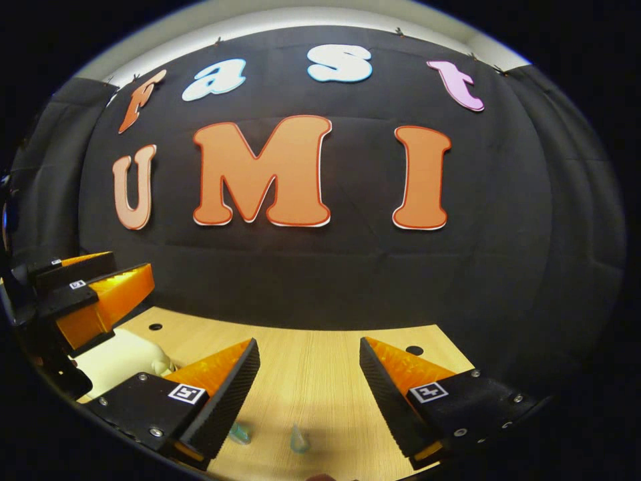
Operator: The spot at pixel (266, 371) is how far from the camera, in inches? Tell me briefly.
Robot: Approximately 16.5 inches.
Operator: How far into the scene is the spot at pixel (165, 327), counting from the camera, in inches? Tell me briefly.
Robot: It's roughly 20.6 inches from the lens.
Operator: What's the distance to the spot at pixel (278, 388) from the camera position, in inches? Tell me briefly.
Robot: 14.3 inches, roughly.
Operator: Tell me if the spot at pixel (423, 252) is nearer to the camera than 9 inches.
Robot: no
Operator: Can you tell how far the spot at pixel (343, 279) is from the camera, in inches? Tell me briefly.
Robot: Approximately 21.5 inches.
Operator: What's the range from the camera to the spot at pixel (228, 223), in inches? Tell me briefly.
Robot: About 19.9 inches from the camera.
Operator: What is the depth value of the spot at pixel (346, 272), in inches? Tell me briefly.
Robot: It's roughly 21.3 inches from the lens.
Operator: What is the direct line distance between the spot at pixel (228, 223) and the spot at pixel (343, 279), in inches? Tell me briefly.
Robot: Around 13.2 inches.
